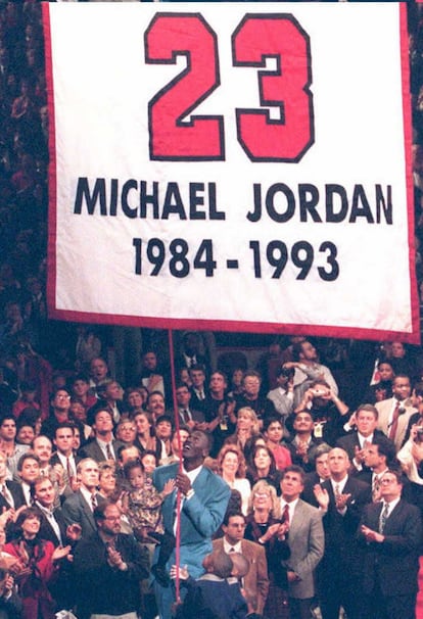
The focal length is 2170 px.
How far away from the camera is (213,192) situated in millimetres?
17297

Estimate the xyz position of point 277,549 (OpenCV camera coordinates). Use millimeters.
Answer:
(536, 1949, 17625)

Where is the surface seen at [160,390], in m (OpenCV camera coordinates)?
(-0.46, 0.73, 19.55)

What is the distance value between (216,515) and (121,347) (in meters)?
3.51

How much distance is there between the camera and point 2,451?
58.3ft

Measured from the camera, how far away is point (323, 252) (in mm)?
17297

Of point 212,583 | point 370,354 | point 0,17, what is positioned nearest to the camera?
point 212,583

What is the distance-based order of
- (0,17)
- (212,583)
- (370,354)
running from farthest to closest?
(0,17), (370,354), (212,583)

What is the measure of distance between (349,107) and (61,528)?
408 cm

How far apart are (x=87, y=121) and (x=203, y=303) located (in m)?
1.73

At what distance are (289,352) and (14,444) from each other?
3137 mm

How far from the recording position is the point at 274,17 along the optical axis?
17531 mm

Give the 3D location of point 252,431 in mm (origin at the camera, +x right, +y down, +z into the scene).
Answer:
(355, 1046, 18562)

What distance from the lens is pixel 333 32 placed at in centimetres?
1736

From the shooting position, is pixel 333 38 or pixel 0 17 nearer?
pixel 333 38

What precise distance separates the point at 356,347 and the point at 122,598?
4.81 meters

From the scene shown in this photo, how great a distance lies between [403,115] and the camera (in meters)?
17.5

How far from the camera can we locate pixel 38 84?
24422 mm

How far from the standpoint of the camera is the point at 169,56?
17.2 metres

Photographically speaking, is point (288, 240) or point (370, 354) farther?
point (370, 354)

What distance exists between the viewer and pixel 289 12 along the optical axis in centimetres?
1748

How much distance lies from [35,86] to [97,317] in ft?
25.2
